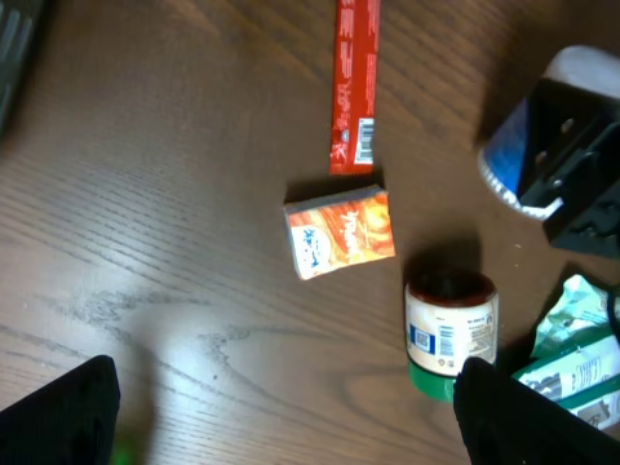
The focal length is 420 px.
- Compute the displacement from the fingertips to the red stick pack @ (350, 63) in the end-effector frame. Reply in plain English.
- It needs 4.6 cm right, 5.0 cm up and 23.7 cm forward.
- How far must the arm move sideways so the gripper is aligned with the orange packet @ (339, 225)? Reply in plain English.
- Something like 3.9 cm right.
- Given the gripper's current pointing direction, how far ahead of the fingertips is the orange packet @ (339, 225)? Reply in plain English.
- That'd be 19.5 cm.
